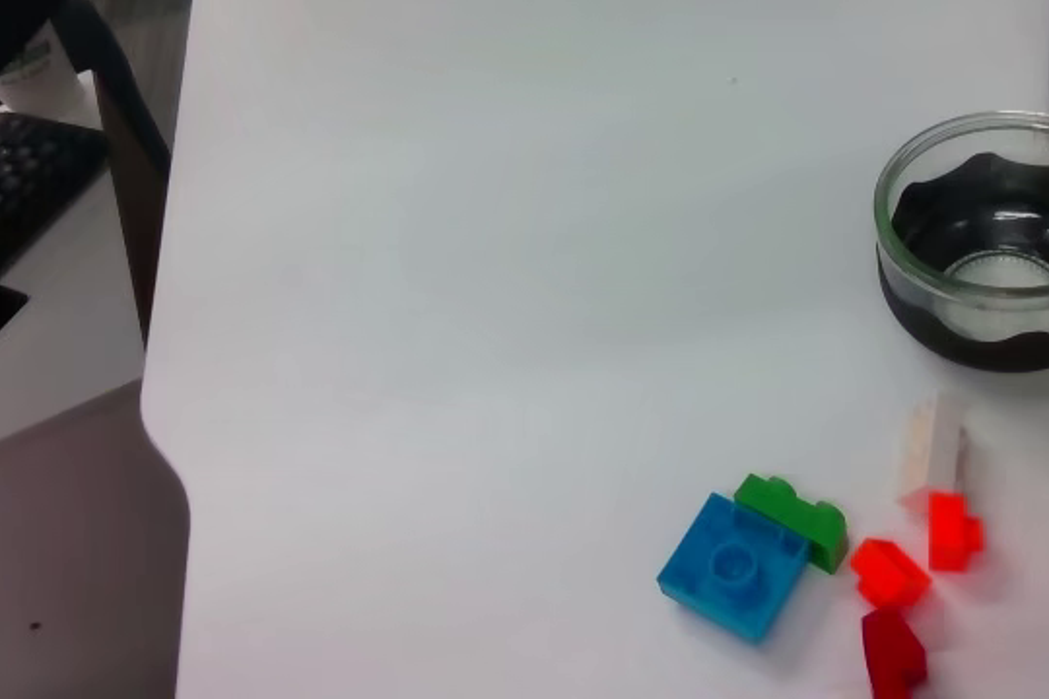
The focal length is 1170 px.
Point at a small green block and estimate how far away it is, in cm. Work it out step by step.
Position in the image: (818, 523)
Edges: (751, 476), (846, 553)
Size in pixels = √((846 - 751)² + (553 - 476)²) = 122 px
True size ≈ 3.3 cm
Depth = focal length × true size / size in pixels = 1170 × 3.3 / 122 = 31.6 cm
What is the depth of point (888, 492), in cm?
34.6
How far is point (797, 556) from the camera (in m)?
0.327
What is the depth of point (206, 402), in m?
0.434
